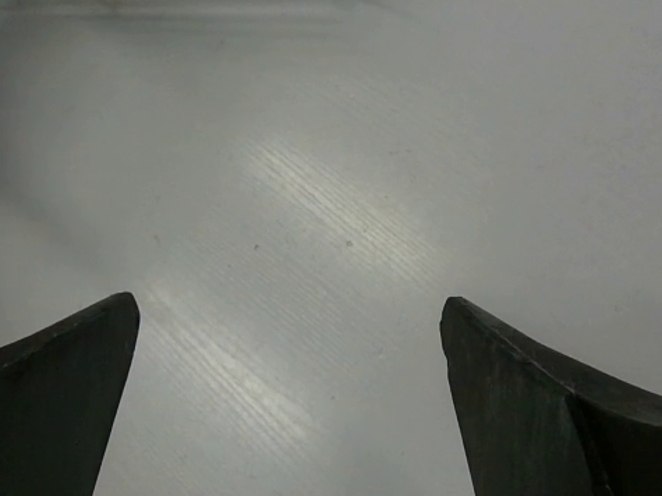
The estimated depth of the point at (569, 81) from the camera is 33.9 cm.
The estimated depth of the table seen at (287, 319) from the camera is 35.1 cm.
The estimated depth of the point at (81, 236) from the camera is 40.4 cm.
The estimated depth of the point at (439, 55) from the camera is 36.3 cm.
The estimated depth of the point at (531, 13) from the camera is 35.4 cm.
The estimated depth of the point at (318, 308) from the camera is 34.8 cm.
